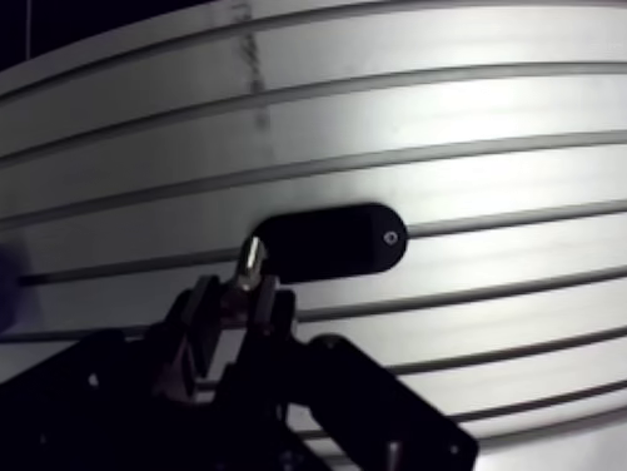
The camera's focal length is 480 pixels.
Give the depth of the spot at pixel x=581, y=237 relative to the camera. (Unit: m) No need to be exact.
0.30

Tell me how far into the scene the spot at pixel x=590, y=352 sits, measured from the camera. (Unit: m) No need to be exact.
0.32

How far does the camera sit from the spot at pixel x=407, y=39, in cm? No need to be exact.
29

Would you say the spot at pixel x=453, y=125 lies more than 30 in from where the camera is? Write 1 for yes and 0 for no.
0

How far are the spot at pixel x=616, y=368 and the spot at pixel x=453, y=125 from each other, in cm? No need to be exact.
24

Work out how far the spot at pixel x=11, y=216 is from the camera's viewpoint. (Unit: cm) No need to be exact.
34

